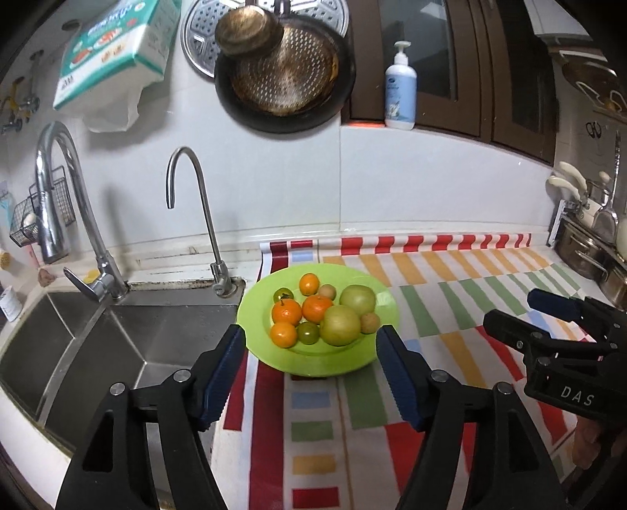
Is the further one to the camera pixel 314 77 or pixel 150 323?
pixel 150 323

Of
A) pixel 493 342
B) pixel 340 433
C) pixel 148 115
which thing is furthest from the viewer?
pixel 148 115

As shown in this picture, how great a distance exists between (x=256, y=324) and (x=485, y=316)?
26.1 cm

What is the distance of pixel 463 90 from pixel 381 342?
60.3cm

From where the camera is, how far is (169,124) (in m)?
0.33

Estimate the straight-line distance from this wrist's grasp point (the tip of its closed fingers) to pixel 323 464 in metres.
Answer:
0.15

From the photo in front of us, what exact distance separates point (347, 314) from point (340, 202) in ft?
0.81

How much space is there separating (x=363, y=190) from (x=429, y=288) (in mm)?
215

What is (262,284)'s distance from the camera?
1.226 feet

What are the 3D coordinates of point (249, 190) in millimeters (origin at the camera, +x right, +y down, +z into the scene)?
(-113, -141, 417)

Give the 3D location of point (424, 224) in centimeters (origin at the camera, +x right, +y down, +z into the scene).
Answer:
(24.5, -9.0, 47.2)

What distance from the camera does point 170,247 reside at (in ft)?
1.50

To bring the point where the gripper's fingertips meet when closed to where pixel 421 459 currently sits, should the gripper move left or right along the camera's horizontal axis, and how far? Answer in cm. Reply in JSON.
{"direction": "right", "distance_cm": 2.8}

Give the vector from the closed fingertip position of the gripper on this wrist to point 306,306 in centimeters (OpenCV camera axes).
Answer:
(-0.5, 1.6, 17.4)

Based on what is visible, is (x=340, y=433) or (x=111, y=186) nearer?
(x=340, y=433)

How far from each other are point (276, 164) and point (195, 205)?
0.584ft

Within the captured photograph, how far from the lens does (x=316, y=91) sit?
293mm

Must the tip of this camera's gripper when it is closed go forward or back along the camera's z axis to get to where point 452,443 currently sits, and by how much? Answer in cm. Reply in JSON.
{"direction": "back", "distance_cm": 8.7}

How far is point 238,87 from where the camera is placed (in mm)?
279

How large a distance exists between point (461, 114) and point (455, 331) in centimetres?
48.0

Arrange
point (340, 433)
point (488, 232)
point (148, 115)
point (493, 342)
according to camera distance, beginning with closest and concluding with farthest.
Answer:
point (340, 433)
point (493, 342)
point (148, 115)
point (488, 232)

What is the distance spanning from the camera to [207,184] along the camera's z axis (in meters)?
0.40

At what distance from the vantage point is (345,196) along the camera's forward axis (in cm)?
43.5

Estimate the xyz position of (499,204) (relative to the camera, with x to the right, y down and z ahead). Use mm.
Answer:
(468, -156, 447)

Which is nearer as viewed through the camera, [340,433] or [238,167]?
[340,433]

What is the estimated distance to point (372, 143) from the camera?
14.96 inches

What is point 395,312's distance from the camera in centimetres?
30.9
